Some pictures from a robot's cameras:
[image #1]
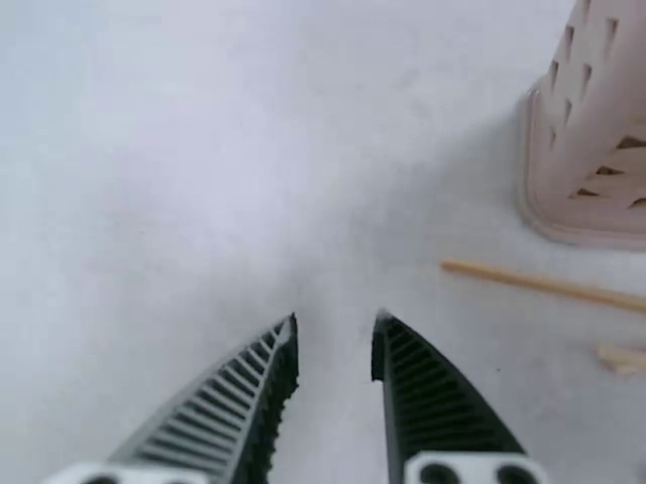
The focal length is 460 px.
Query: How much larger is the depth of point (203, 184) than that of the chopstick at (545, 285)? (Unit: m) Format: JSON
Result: {"estimate_m": 0.035}
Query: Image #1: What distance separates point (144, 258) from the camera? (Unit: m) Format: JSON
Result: {"estimate_m": 0.194}
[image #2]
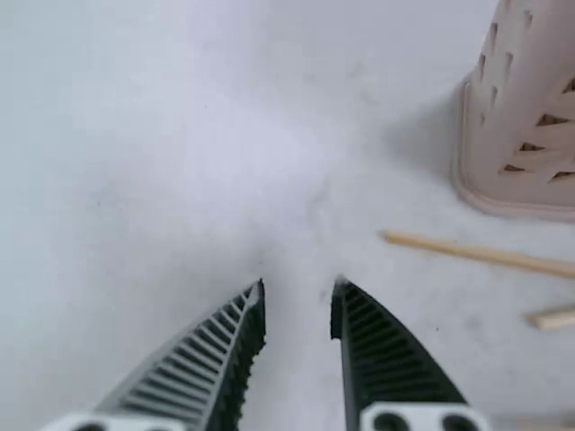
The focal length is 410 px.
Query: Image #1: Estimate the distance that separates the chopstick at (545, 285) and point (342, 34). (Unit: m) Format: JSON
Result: {"estimate_m": 0.136}
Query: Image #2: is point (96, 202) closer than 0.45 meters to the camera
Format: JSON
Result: {"estimate": true}
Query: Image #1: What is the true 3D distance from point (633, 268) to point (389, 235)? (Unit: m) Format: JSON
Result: {"estimate_m": 0.085}
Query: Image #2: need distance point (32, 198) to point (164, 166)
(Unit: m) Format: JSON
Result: {"estimate_m": 0.068}
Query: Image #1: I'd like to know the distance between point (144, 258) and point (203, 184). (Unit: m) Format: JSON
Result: {"estimate_m": 0.040}
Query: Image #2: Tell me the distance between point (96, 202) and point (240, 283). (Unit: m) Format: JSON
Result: {"estimate_m": 0.082}
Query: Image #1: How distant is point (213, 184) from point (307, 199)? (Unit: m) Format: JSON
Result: {"estimate_m": 0.042}
